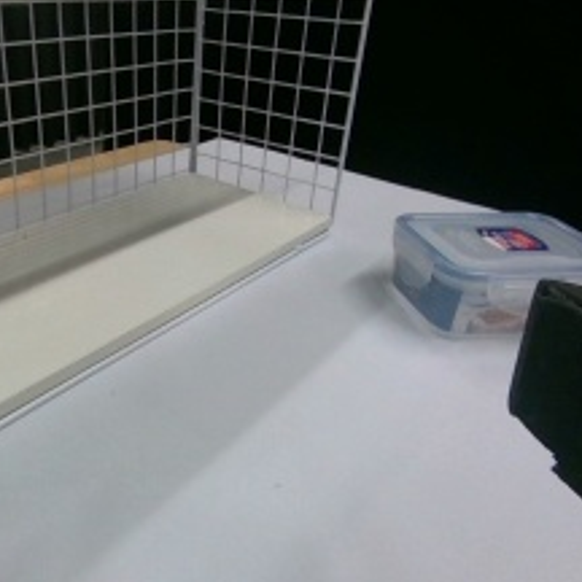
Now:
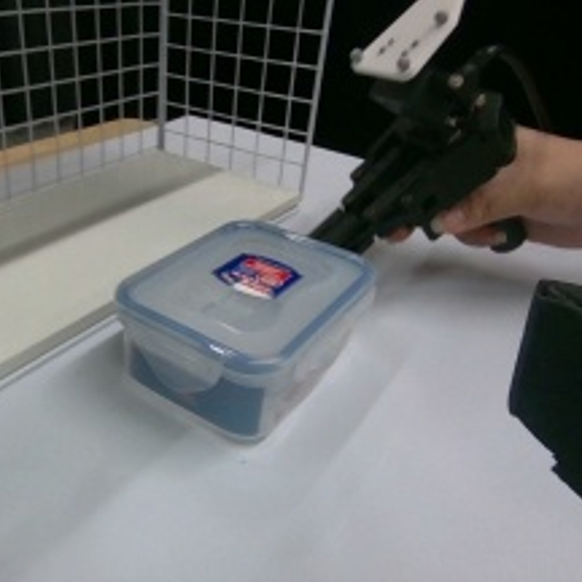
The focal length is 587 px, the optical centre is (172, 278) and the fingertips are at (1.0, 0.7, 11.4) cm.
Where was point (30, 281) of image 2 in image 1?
[66, 301]
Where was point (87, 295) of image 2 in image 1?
[121, 316]
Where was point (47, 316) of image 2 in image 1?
[82, 336]
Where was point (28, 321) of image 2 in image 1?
[63, 341]
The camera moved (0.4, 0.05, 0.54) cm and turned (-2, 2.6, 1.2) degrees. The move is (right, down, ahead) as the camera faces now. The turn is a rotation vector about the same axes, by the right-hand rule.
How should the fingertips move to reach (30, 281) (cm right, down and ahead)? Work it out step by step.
Match in image 1: (66, 301)
Lens distortion: small
Corrected for the turn = (66, 301) rotated by (2, -2.6, -1.2) degrees = (39, 283)
Disparity in x = 39 - 30 = 9 px, too small to triangulate
Estimated depth ≈ 34.8 cm
Right of the camera = (x - centre x) × depth / focal length = (30 - 172) × 34.8 / 587 = -8.4 cm
Down from the camera = (y - centre y) × depth / focal length = (281 - 278) × 34.8 / 587 = 0.2 cm
From the fingertips = (right, down, depth) - fingertips = (-8.4, 0.2, 34.8) - (1.0, 0.7, 11.4) = (-9.4, -0.5, 23.4) cm
Between the fingers? no
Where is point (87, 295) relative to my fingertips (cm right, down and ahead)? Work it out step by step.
Match in image 1: (121, 316)
Lens distortion: small
Corrected for the turn = (121, 316) rotated by (2, -2.6, -1.2) degrees = (95, 297)
Disparity in x = 95 - 87 = 8 px, too small to triangulate
Estimated depth ≈ 33.9 cm
Right of the camera = (x - centre x) × depth / focal length = (87 - 172) × 33.9 / 587 = -4.9 cm
Down from the camera = (y - centre y) × depth / focal length = (295 - 278) × 33.9 / 587 = 1.0 cm
From the fingertips = (right, down, depth) - fingertips = (-4.9, 1.0, 33.9) - (1.0, 0.7, 11.4) = (-5.9, 0.3, 22.5) cm
Between the fingers? no
